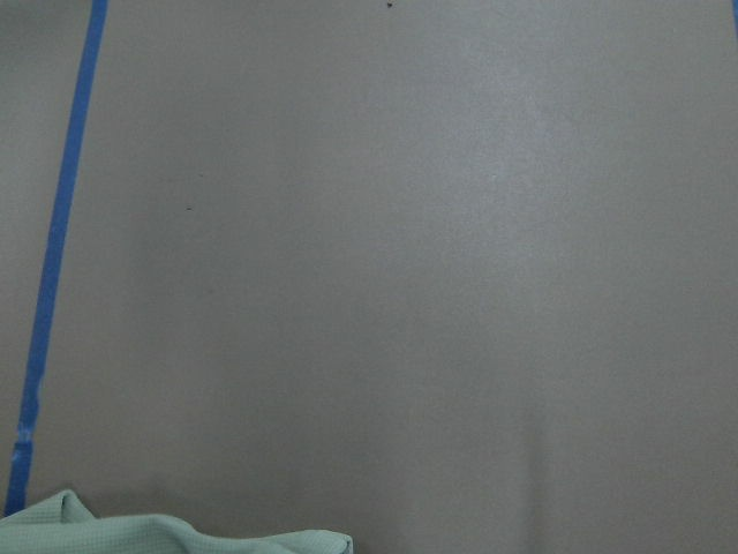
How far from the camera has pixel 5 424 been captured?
0.908 feet

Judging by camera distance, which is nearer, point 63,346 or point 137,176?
point 63,346

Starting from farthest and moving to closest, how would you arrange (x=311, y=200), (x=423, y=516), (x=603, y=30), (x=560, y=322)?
1. (x=603, y=30)
2. (x=311, y=200)
3. (x=560, y=322)
4. (x=423, y=516)

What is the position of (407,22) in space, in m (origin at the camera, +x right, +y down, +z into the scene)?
(0.023, -0.158, 0.332)

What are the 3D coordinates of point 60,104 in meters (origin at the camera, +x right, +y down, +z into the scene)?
(-0.190, -0.104, 0.325)

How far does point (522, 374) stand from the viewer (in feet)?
0.903

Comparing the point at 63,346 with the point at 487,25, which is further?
the point at 487,25

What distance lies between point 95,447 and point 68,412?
0.024 meters

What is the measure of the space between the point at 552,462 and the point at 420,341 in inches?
3.47

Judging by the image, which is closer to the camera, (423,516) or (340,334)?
(423,516)

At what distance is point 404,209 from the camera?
0.300m

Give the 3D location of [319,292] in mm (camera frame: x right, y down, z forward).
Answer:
(-27, 9, 290)

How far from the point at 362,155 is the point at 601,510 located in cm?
22.4

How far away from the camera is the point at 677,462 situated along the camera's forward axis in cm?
26.3

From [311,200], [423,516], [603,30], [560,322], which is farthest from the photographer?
[603,30]

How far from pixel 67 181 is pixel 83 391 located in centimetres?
12.3

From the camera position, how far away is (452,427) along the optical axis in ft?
0.886

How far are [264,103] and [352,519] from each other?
237 mm

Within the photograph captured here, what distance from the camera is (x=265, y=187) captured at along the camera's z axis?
30.7 cm

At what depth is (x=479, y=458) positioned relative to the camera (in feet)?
0.871

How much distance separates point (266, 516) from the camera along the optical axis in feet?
0.859

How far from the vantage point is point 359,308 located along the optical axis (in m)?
0.287

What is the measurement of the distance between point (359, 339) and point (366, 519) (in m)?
0.088
